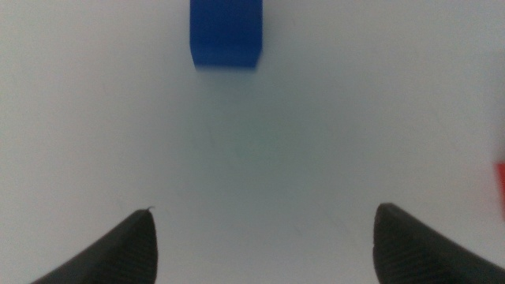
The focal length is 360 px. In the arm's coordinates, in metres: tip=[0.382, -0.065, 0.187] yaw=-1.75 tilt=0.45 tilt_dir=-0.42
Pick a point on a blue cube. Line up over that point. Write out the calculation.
Blue cube: at (225, 20)
Going straight down, the gripper lands at: (237, 191)
Gap right in the image ≈ -0.006 m
Gap up in the image ≈ 0.125 m
Image right, in the arm's axes = (cos(yaw), sin(yaw)) = (cos(-1.75), sin(-1.75)) = (-0.178, -0.984)
Image up, in the arm's axes = (-sin(yaw), cos(yaw)) = (0.984, -0.178)
Move = gap right × image right + gap up × image up = -0.006 × (-0.178, -0.984) + 0.125 × (0.984, -0.178) = (0.124, -0.016) m
Target = tip + move = (0.382, -0.065) + (0.124, -0.016) = (0.506, -0.081) m
Length of the move = √(0.124² + (-0.016)²) = 0.125 m
Lined up to begin with (within 0.02 m)? 0.125 ≥ 0.02, so no
